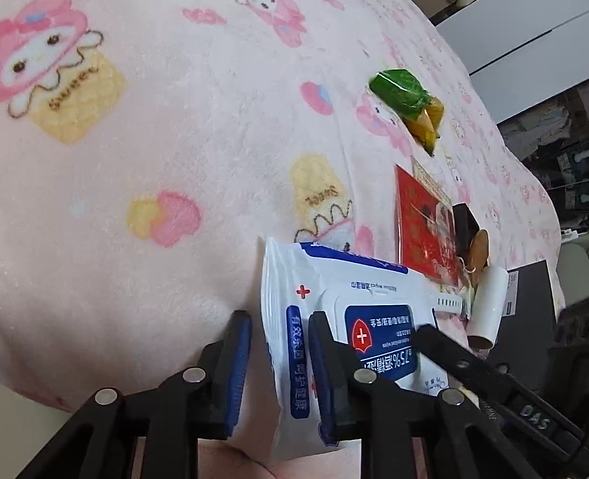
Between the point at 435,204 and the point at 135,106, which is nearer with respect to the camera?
the point at 135,106

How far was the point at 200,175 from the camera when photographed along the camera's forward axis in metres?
0.109

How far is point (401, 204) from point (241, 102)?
0.149 meters

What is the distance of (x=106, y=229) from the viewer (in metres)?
0.084

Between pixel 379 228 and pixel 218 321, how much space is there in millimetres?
134

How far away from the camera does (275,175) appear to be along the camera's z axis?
137mm

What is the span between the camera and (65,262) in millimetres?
75

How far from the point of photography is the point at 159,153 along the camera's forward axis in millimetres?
100

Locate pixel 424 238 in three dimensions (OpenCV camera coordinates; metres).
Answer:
(0.115, -0.002, 0.242)

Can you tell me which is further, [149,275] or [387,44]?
[387,44]

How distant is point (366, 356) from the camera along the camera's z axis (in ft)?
0.434

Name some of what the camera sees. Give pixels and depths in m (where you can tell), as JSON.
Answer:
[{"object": "pink cartoon blanket", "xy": [111, 149], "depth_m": 0.089}, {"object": "black box", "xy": [527, 297]}]

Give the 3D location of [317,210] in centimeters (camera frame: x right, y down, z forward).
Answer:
(1.2, -1.5, 15.1)

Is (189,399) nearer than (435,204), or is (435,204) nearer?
(189,399)

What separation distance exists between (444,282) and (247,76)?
243mm

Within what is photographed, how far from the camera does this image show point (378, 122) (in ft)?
0.811

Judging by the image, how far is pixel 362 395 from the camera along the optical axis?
0.236 ft

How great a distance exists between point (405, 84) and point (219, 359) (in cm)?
33.5
